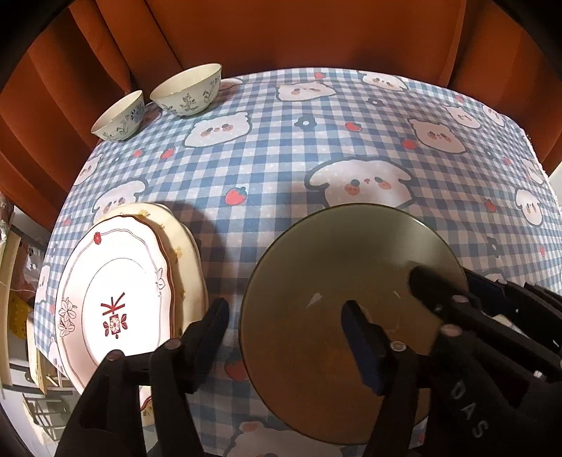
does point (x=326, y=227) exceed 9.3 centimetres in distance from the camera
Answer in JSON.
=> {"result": true}
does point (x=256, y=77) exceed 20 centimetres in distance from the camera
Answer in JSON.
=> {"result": true}
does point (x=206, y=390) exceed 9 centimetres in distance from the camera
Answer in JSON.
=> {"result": true}
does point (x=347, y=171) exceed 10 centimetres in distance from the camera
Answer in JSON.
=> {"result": true}
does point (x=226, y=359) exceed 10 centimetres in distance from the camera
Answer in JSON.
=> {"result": true}
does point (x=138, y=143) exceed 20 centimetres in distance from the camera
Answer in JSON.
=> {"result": true}
